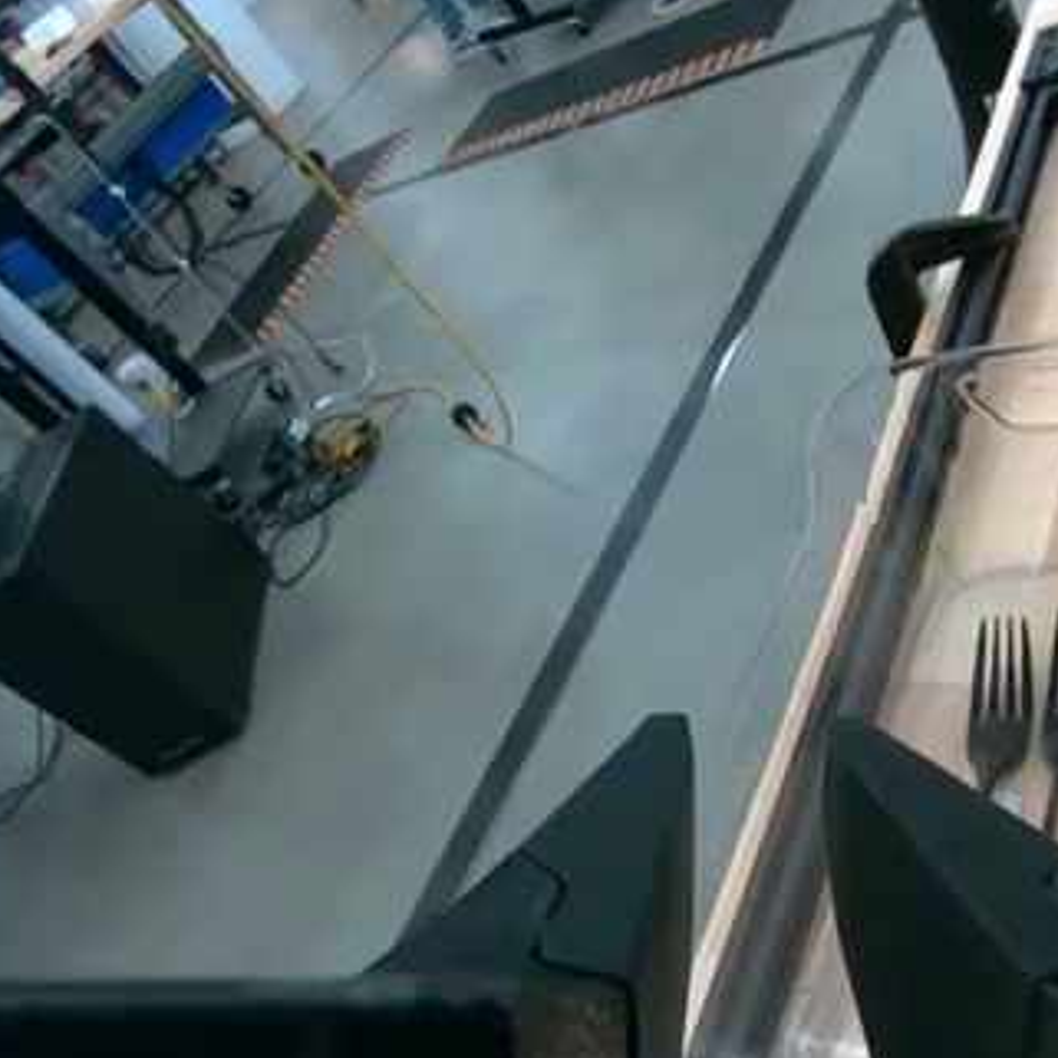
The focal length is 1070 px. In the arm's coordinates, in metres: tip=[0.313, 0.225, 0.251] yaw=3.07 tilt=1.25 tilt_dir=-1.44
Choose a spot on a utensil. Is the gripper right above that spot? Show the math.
Utensil: at (1000, 697)
Going straight down, the gripper lands: below the image
Offset right in the image ≈ -0.007 m
Offset up in the image ≈ 0.195 m
Image right, in the arm's axes = (cos(yaw), sin(yaw)) = (cos(3.07), sin(3.07)) = (-0.997, 0.072)
Image up, in the arm's axes = (-sin(yaw), cos(yaw)) = (-0.072, -0.997)
Move = offset right × image right + offset up × image up = -0.007 × (-0.997, 0.072) + 0.195 × (-0.072, -0.997) = (-0.007, -0.195) m
Target = tip + move = (0.313, 0.225) + (-0.007, -0.195) = (0.306, 0.030) m
Length of the move = √((-0.007)² + (-0.195)²) = 0.195 m
Lined up (within 0.02 m)? 0.195 ≥ 0.02, so no
